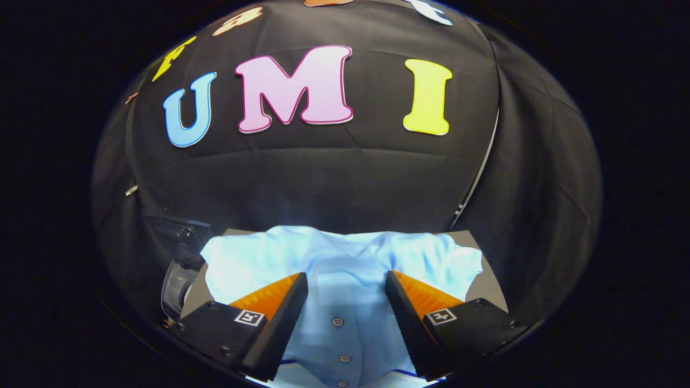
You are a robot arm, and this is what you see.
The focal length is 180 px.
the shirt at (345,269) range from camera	13.9 cm.
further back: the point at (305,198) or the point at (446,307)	The point at (305,198).
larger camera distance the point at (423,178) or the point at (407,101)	The point at (423,178).
